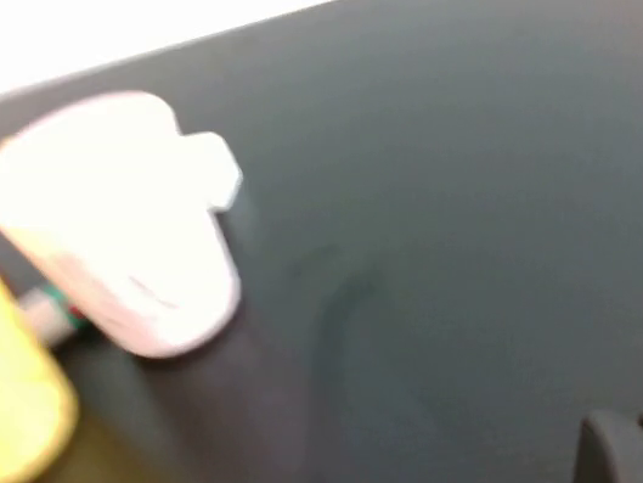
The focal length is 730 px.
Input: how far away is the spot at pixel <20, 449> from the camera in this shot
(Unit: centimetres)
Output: about 23.4 cm
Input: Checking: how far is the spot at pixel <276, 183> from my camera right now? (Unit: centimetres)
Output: about 32.7 cm
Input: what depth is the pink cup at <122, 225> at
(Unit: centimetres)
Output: about 21.9 cm
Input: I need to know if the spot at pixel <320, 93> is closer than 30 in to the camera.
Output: yes
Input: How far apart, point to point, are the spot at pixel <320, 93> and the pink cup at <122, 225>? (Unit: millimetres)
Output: about 181 mm
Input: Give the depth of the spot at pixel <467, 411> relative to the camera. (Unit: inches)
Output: about 8.3 in
